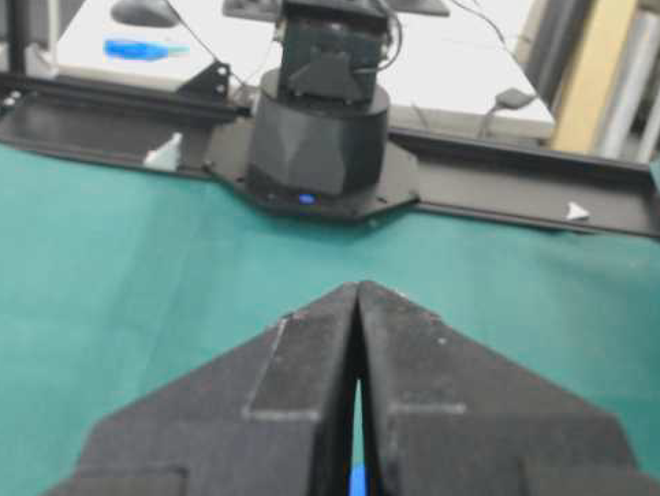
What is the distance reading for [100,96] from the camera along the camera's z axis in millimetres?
1012

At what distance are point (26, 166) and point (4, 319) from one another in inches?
9.98

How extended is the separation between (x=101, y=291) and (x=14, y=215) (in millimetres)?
141

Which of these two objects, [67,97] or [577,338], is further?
[67,97]

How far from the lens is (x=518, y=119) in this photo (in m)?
1.19

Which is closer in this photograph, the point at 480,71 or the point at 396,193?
the point at 396,193

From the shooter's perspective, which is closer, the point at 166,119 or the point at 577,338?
the point at 577,338

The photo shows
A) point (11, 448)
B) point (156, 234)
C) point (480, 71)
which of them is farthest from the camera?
point (480, 71)

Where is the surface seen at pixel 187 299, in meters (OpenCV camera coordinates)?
(-0.110, 0.040, 0.693)

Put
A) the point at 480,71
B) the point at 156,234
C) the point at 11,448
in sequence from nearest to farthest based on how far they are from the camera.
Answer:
the point at 11,448
the point at 156,234
the point at 480,71

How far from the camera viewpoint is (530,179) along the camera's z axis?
1.00m

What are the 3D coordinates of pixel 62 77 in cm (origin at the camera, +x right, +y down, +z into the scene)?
(-30.8, -19.6, 103.7)

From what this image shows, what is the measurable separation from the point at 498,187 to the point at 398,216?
0.16 meters

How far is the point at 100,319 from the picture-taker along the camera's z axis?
0.66 m

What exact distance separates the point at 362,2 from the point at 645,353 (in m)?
0.37

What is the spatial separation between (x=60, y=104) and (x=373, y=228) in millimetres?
400

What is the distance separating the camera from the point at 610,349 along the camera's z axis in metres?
0.71

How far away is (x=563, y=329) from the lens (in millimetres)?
729

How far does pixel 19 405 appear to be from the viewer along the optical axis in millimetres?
565

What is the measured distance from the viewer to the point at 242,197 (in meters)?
0.83

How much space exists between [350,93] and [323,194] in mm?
103

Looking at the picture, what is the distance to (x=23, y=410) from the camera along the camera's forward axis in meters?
0.56

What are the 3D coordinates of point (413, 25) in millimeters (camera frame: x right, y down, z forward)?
(142, -378, 1515)
